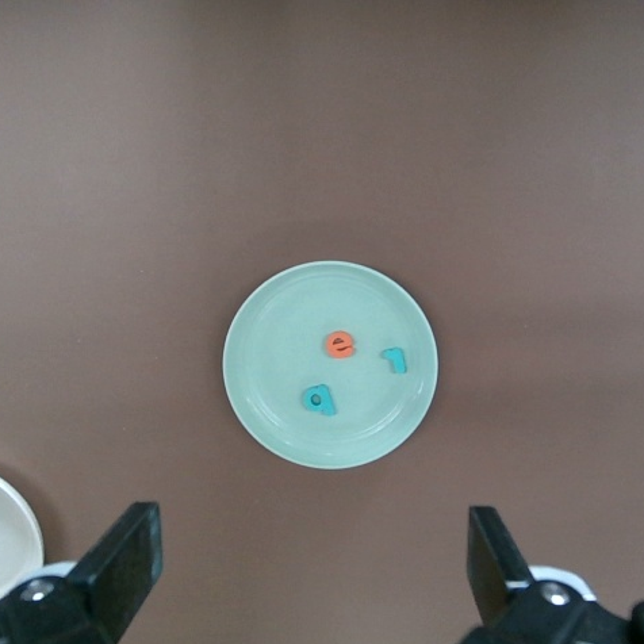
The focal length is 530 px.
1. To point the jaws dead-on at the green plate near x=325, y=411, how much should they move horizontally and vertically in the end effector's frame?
Left by 1.4 cm; down by 6.5 cm.
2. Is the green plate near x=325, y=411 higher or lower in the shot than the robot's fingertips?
Higher.
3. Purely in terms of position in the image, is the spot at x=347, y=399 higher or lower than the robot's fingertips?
Higher.
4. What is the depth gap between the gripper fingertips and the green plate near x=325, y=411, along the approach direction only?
34.7 cm.
